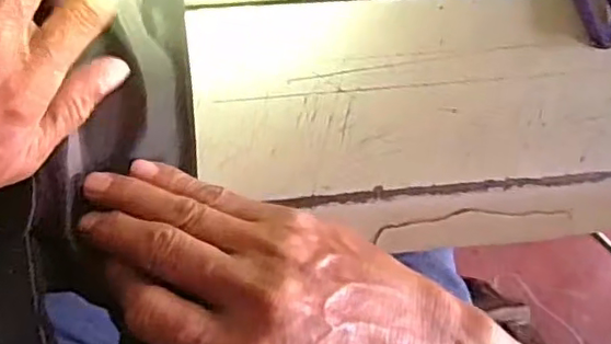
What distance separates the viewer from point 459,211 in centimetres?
32.6

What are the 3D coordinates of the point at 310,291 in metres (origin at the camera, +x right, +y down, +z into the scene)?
(0.001, 0.043, 0.249)

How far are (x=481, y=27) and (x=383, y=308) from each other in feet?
0.467

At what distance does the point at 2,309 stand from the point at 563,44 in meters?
0.289

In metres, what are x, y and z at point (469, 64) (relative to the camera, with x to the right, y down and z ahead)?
(0.078, -0.053, 0.313)

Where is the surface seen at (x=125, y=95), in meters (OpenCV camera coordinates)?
(-0.084, -0.035, 0.291)

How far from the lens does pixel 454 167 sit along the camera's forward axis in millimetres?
316

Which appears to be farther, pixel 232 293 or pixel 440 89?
pixel 440 89

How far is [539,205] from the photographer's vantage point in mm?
335

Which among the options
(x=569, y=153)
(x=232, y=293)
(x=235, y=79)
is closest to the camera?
(x=232, y=293)

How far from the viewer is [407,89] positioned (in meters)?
0.308

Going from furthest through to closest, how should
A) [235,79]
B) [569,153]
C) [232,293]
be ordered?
1. [569,153]
2. [235,79]
3. [232,293]

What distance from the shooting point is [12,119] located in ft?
0.784

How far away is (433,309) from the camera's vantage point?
10.84 inches

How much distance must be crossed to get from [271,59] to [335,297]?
11.2 cm

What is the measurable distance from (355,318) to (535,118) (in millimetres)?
141

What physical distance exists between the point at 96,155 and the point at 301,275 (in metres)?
0.110

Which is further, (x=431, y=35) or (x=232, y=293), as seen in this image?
(x=431, y=35)

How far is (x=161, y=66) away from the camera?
0.289 meters

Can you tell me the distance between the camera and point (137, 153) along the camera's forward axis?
0.293 metres

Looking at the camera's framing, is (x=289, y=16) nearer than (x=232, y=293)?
No

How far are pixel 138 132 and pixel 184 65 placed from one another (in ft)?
0.123

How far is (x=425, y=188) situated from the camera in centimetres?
31.6
